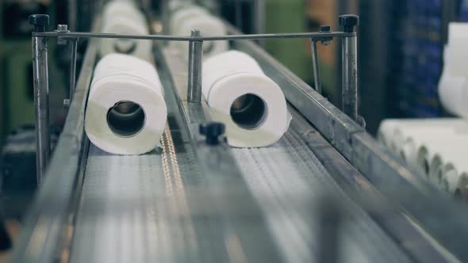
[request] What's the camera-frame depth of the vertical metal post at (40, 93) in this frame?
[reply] The vertical metal post at (40, 93) sits 4.0 ft from the camera.
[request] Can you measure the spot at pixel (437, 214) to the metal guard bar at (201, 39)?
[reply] The distance from the spot at pixel (437, 214) to the metal guard bar at (201, 39) is 1.4 ft.
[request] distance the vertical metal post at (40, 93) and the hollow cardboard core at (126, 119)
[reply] The 3D distance between the vertical metal post at (40, 93) and the hollow cardboard core at (126, 119) comes to 0.4 ft.
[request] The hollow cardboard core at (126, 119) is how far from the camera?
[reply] The hollow cardboard core at (126, 119) sits 4.3 ft from the camera.
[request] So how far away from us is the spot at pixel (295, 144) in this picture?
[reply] Measured from the camera, the spot at pixel (295, 144) is 4.2 ft away.
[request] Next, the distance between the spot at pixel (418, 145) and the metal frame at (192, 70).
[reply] The spot at pixel (418, 145) and the metal frame at (192, 70) are 1.6 ft apart.
